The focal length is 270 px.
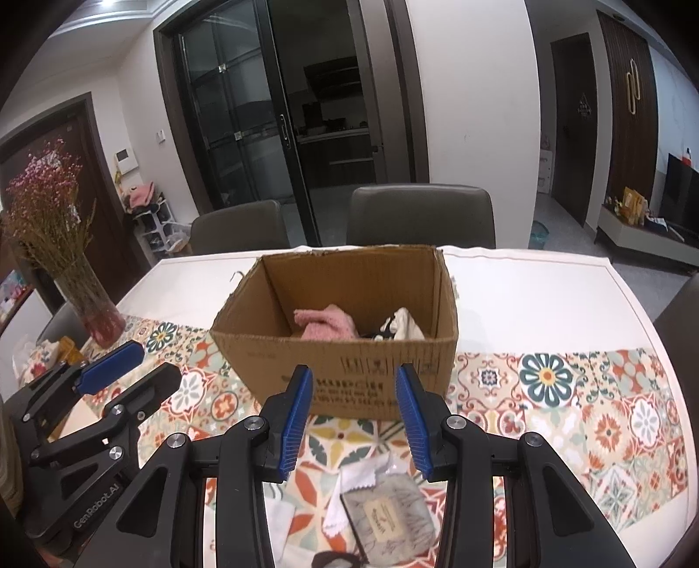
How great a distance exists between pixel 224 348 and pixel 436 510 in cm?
27.5

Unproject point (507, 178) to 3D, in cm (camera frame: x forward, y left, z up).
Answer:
(109.8, -77.5, 61.6)

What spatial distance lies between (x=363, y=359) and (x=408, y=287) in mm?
151

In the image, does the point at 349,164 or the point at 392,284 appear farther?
the point at 349,164

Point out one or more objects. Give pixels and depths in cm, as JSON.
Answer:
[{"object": "pink fuzzy cloth", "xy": [326, 326], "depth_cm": 33.4}, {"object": "open cardboard box", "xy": [345, 363], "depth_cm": 22.4}, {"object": "label", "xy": [389, 520], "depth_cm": 19.6}, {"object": "table", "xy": [546, 302], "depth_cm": 39.6}]

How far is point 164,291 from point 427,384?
755 millimetres

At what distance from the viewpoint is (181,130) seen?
1.264m

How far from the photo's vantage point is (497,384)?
1.009ft

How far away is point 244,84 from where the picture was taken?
43.47 inches

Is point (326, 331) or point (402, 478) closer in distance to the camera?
point (402, 478)

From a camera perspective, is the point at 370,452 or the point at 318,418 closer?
the point at 370,452

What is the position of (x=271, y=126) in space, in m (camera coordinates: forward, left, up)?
(1.287, 0.480, 1.023)

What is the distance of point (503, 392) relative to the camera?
29.7 centimetres

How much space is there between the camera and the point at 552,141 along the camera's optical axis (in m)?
2.182

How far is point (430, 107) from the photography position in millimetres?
976

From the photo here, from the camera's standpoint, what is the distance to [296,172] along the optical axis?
1.439 meters

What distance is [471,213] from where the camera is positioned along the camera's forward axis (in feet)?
1.911

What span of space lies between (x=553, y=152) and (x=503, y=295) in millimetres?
3382
